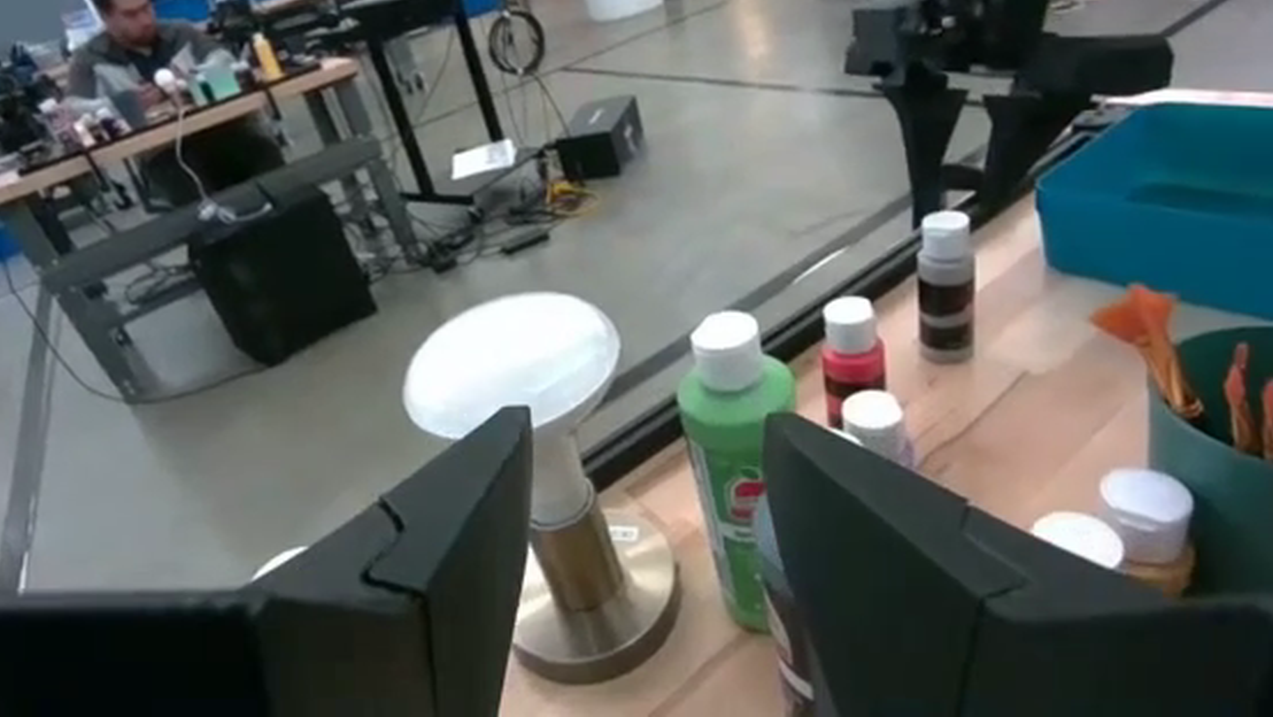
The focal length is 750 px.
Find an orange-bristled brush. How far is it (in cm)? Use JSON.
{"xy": [1271, 421], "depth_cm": 22.8}
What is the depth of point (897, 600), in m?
0.070
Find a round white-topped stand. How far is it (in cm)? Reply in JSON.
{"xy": [525, 352], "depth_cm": 31.3}
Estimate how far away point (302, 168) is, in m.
2.661
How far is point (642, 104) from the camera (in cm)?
410.4
